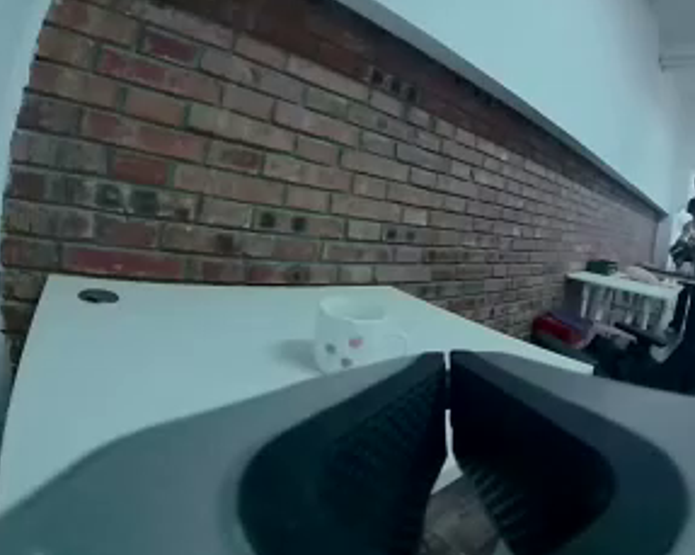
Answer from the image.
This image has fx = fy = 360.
Find the cup and give the pixel. Format: JSON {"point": [347, 338]}
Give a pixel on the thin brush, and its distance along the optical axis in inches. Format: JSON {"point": null, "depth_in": null}
I'd like the distance from the camera to the spot at x=165, y=296. (Unit: inches) Format: JSON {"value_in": 26.5}
